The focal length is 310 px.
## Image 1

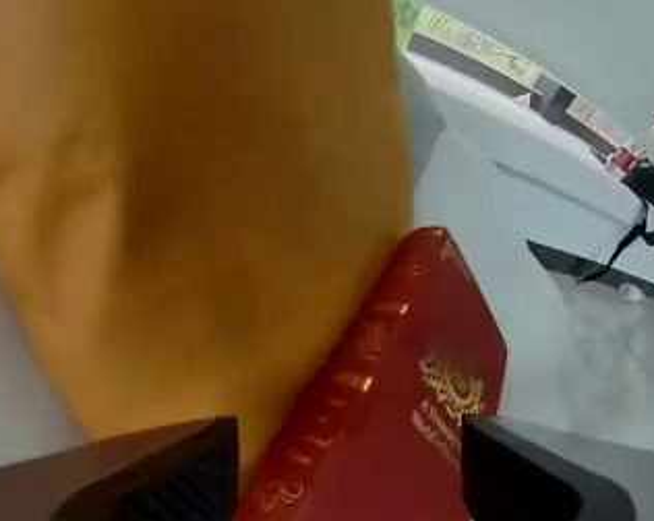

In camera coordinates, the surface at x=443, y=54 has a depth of 33.8 inches.
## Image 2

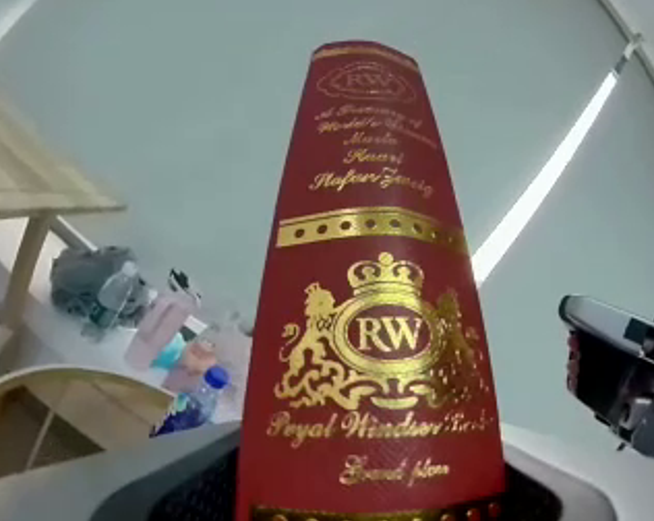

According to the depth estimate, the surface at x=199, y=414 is 18.9 inches from the camera.
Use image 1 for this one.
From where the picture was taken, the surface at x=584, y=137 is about 34.3 inches away.
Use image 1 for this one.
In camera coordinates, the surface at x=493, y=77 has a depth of 34.5 inches.
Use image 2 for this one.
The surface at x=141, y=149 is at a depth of 31.7 inches.
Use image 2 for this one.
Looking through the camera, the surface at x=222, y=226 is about 34.3 inches away.
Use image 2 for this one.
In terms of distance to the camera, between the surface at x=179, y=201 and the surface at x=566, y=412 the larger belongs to the surface at x=566, y=412.
